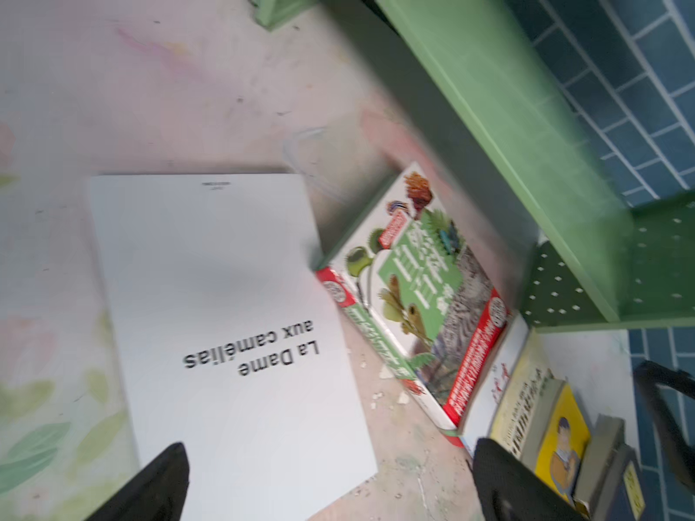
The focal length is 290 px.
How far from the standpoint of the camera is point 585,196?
37.6cm

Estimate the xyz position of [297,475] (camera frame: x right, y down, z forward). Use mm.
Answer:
(-45, 178, 243)

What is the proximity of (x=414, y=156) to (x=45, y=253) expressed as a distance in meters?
0.407

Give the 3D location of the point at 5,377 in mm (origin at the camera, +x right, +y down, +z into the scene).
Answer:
(-220, 69, 168)

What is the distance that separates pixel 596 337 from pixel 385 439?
0.541 m

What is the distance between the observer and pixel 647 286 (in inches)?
14.60

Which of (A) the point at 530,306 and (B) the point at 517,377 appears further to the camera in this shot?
(A) the point at 530,306

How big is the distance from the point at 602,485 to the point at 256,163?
59.8 cm

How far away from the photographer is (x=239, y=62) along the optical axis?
31.6 centimetres

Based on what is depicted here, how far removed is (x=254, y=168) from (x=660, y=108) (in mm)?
665

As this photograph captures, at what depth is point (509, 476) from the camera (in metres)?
0.074

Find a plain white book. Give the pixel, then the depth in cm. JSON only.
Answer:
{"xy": [217, 293], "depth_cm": 24.7}

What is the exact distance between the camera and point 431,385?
11.80 inches

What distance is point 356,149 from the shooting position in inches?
14.72

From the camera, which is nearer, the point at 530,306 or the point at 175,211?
the point at 175,211

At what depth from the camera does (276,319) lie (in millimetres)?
268

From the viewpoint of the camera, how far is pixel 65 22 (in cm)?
24.0

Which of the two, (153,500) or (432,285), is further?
(432,285)
